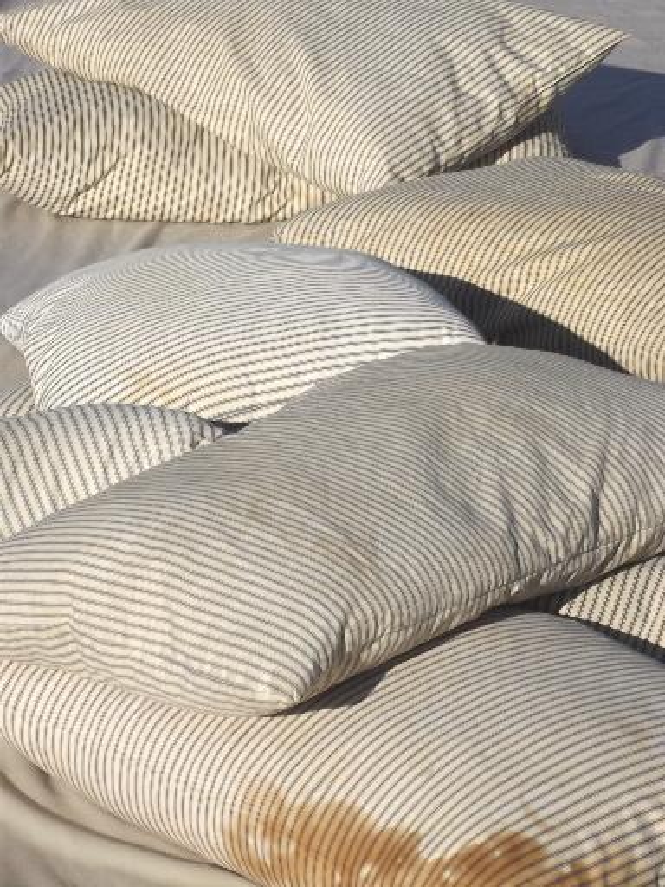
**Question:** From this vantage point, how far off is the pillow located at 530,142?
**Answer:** 291.4 cm

